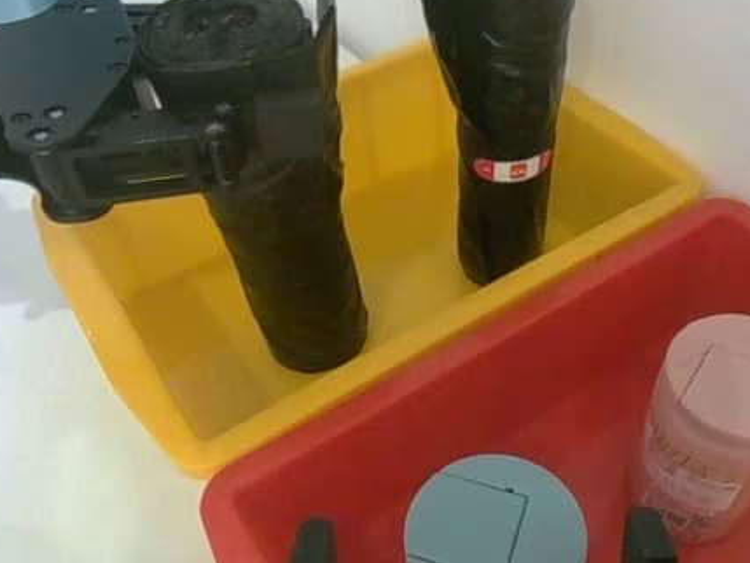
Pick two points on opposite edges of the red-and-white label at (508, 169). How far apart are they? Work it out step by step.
True size ~ 3.2 cm
Edge pixels: (476, 174), (549, 164)
Size in pixels = sqrt((549 - 476)**2 + (174 - 164)**2) = 74 px
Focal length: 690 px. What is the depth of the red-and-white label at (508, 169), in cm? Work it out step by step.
Depth = focal length * true size / size in pixels = 690 * 3.2 / 74 = 29.8 cm
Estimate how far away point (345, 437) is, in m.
0.224
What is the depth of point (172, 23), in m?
0.193
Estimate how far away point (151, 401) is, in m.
0.228
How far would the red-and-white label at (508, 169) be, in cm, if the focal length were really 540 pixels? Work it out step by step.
Depth = focal length * true size / size in pixels = 540 * 3.2 / 74 = 23.4 cm
